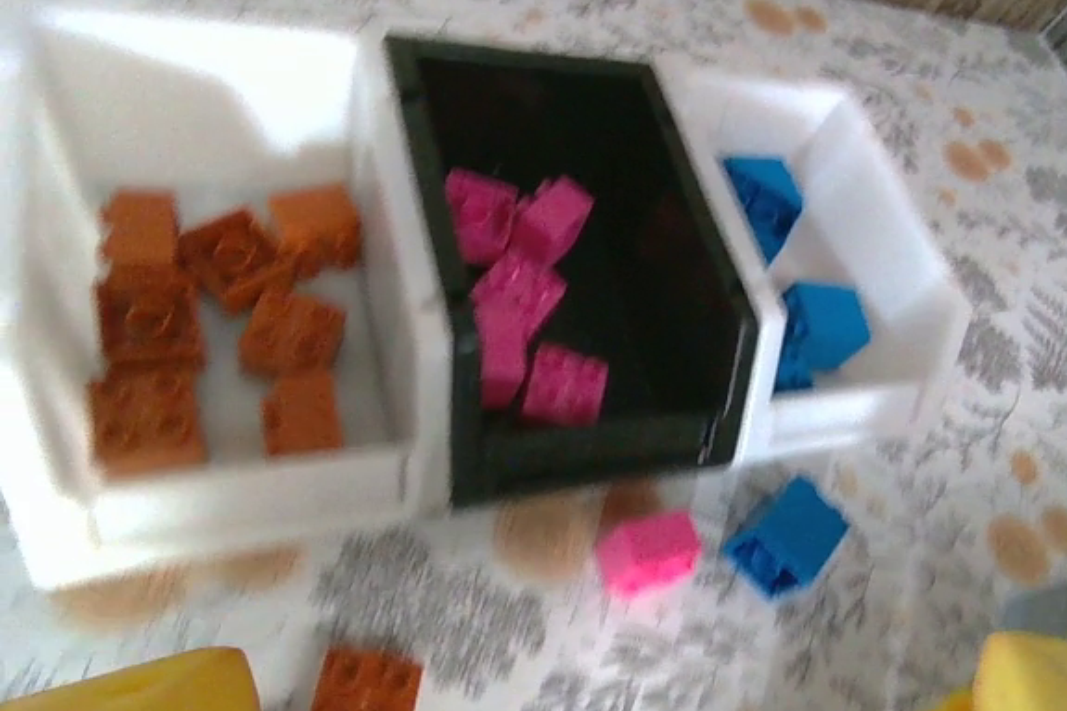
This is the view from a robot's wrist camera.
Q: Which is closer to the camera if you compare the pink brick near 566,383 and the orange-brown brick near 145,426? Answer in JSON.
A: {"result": "orange-brown brick"}
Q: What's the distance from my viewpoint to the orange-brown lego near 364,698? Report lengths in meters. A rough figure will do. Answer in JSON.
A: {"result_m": 0.23}
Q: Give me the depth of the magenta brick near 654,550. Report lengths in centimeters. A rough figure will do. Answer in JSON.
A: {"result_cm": 27}
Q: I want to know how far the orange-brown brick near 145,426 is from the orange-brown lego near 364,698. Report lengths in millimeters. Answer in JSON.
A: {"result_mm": 116}
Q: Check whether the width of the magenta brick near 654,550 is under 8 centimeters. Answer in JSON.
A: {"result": true}
